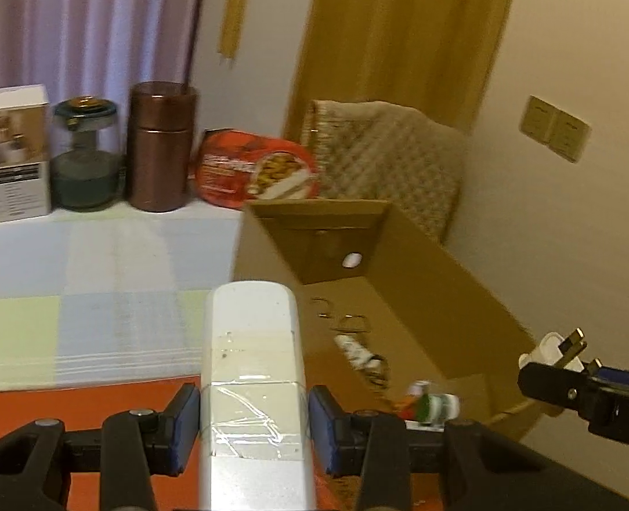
the depth at the surface at x=559, y=448? Tell me briefly. 827 mm.
How far from the camera would you say the surface at x=297, y=124 is? Tell me briefly. That's 828 mm.
Has the surface at x=394, y=482 got more than 100 mm of space between it and the camera? No
Find the depth of the surface at x=469, y=392. Tell me briefly. The surface at x=469, y=392 sits about 437 mm away.
Determine the distance from the surface at x=326, y=51 to the surface at x=297, y=124. Tell me briefly. About 156 mm apart.
From the camera, how far is the surface at x=326, y=51? Tell me briefly. Roughly 764 mm.
i need the depth for the surface at x=369, y=30
Tell me briefly. It's 773 mm away.
Q: distance between the surface at x=369, y=30 and the surface at x=573, y=261? Tell me briefly. Somewhere around 635 mm.
